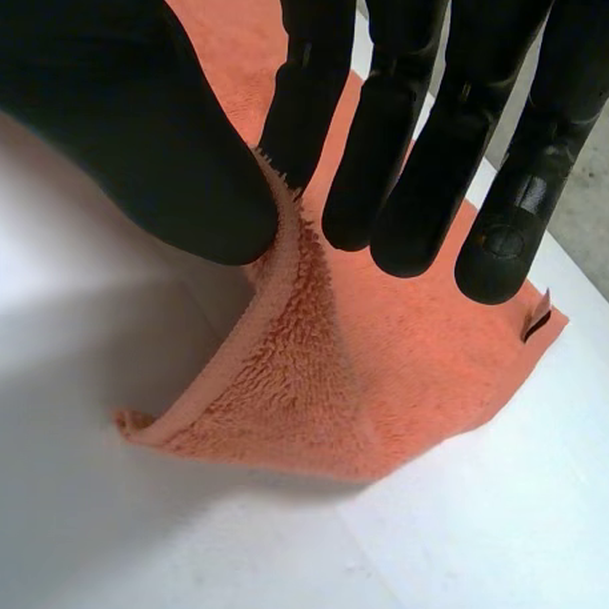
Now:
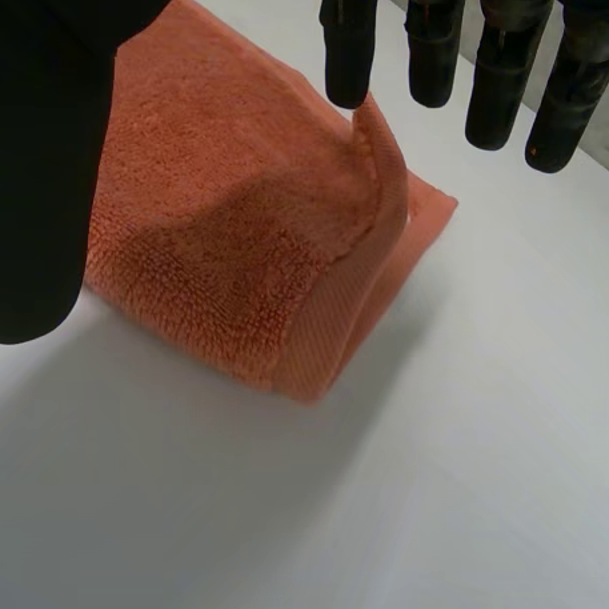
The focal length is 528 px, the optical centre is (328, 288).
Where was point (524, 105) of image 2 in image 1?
out of view
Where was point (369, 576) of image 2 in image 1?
out of view
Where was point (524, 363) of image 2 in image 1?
out of view
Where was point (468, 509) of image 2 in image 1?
out of view
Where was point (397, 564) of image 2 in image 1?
out of view
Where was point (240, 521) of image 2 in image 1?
out of view
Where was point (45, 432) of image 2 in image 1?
out of view
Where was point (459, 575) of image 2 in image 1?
out of view
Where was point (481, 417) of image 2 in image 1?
out of view
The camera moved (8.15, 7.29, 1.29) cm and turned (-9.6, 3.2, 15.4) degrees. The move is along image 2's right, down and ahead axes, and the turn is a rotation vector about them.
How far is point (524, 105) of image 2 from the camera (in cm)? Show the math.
Match in image 1: out of view, so can't triangulate
Depth by eye ≈ 60.9 cm
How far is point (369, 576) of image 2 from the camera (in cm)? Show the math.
Match in image 1: out of view, so can't triangulate
Depth by eye ≈ 17.5 cm
